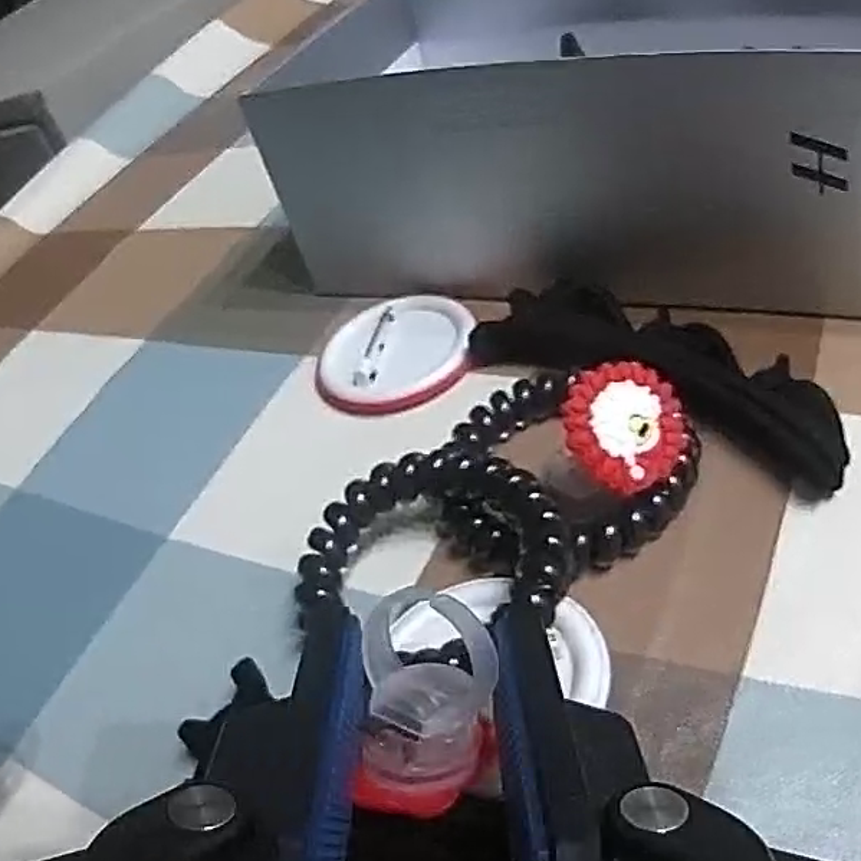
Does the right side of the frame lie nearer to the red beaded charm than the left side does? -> Yes.
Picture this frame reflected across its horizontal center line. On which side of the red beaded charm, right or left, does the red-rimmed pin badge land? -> Left.
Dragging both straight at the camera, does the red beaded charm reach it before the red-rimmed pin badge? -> Yes.
